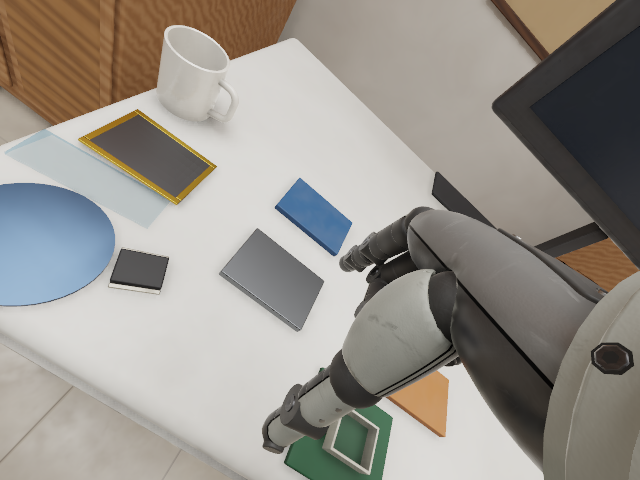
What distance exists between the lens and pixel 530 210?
187.0 centimetres

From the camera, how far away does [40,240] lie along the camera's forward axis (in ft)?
0.919

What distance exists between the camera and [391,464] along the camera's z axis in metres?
0.377

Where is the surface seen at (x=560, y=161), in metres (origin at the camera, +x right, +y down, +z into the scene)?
(0.403, -0.131, 0.484)

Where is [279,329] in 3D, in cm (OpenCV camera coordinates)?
(-5.3, 11.7, 37.8)

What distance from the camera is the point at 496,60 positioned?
145.7 centimetres

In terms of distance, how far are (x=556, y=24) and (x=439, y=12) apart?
20.02 inches

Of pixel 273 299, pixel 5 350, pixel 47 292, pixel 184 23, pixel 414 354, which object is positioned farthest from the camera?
pixel 184 23

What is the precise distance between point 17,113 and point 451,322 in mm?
1541

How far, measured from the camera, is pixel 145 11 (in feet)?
2.421

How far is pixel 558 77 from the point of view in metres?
0.419

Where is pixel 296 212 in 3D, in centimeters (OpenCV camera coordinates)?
(-3.9, -4.5, 47.5)

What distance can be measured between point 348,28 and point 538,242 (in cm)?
183.5

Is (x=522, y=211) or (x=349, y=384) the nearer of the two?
(x=349, y=384)

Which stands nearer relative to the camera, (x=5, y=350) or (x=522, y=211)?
(x=5, y=350)

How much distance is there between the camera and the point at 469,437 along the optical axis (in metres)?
0.473

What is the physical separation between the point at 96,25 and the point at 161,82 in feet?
1.774

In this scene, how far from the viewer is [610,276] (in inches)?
55.16

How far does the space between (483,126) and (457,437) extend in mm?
1704

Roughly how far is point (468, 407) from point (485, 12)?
1.691 meters

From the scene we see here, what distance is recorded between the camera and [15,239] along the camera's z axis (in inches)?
10.64

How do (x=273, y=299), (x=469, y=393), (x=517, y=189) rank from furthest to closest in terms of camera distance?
(x=517, y=189) > (x=469, y=393) > (x=273, y=299)
